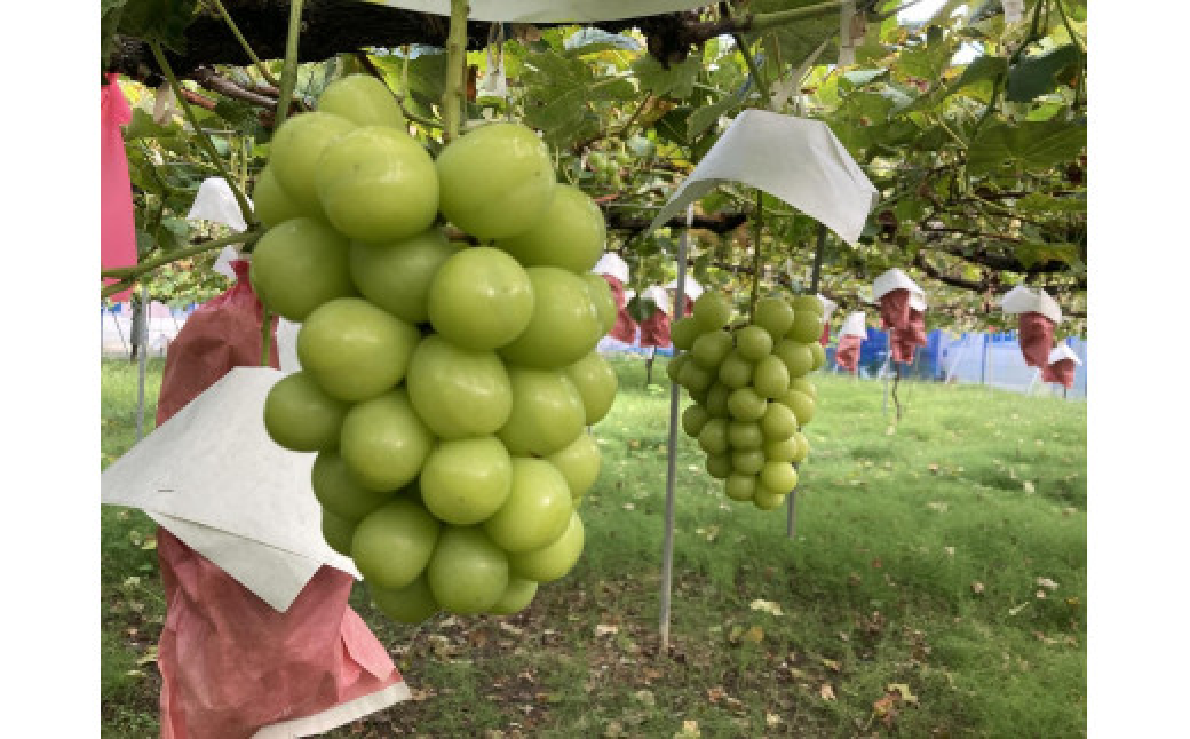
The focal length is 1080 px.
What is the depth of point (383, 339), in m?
0.37
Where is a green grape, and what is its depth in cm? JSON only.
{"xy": [495, 179], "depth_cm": 36.4}
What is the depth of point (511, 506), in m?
0.38
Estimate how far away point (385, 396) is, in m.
0.38
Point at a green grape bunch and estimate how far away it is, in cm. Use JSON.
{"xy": [438, 351], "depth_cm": 37.4}
